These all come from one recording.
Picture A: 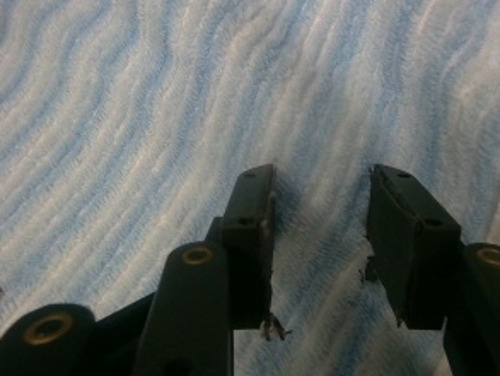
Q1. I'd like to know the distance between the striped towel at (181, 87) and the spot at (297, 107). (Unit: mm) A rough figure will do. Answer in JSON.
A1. {"value_mm": 44}

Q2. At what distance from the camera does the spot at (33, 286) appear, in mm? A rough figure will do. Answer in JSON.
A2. {"value_mm": 106}

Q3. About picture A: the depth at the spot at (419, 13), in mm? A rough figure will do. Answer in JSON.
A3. {"value_mm": 132}

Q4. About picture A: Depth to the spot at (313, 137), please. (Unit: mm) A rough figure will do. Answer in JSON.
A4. {"value_mm": 119}

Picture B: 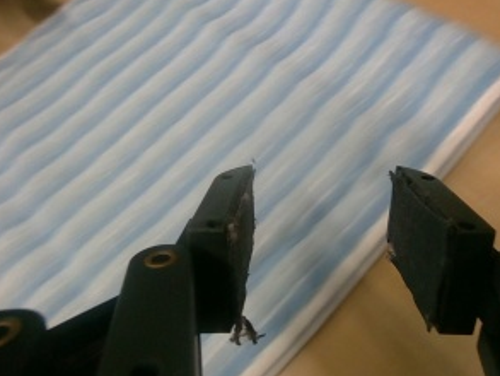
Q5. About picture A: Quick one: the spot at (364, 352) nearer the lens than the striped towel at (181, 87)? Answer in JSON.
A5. {"value": true}

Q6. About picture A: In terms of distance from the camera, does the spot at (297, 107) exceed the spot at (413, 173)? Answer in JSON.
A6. {"value": true}

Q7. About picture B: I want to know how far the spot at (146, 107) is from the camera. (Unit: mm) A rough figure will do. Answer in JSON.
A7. {"value_mm": 217}

